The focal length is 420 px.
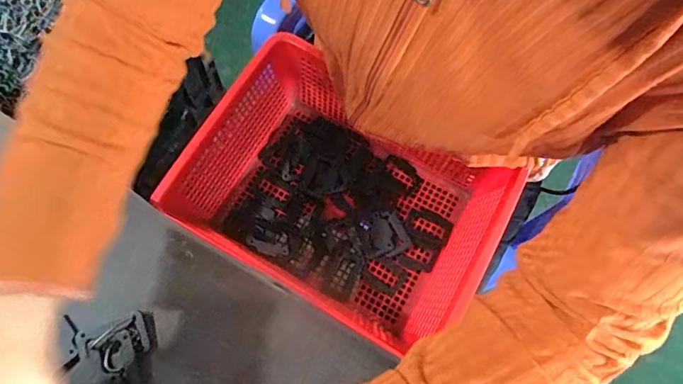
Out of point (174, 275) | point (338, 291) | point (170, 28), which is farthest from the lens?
point (338, 291)

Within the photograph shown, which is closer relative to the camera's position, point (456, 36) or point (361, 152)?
point (456, 36)

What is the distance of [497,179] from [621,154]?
22.8 centimetres

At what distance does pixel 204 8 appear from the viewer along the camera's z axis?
0.974 feet

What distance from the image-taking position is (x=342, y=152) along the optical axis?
1.723 ft

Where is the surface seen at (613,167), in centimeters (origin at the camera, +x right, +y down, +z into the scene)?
(14.4, -1.3, 22.5)

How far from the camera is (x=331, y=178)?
515mm

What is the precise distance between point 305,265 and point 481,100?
29.9 cm

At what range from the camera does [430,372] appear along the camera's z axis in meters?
0.26

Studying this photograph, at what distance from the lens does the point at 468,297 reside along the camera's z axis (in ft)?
1.24

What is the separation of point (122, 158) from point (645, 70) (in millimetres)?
288

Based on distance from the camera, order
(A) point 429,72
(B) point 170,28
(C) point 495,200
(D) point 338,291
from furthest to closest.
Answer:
(D) point 338,291 > (C) point 495,200 > (B) point 170,28 > (A) point 429,72

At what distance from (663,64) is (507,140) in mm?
90

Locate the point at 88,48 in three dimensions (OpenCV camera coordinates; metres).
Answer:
(-0.154, -0.088, 0.259)

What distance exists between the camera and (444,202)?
0.51 metres

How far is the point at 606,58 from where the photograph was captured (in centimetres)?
18.2

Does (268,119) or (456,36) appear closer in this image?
(456,36)

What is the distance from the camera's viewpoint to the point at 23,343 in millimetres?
221

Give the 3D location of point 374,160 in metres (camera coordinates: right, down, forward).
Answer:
(0.040, -0.039, 0.519)

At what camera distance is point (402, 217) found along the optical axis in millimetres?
503

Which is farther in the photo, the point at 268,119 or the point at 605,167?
the point at 268,119

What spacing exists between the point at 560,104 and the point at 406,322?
31.5 cm

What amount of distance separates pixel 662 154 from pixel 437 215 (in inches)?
12.28
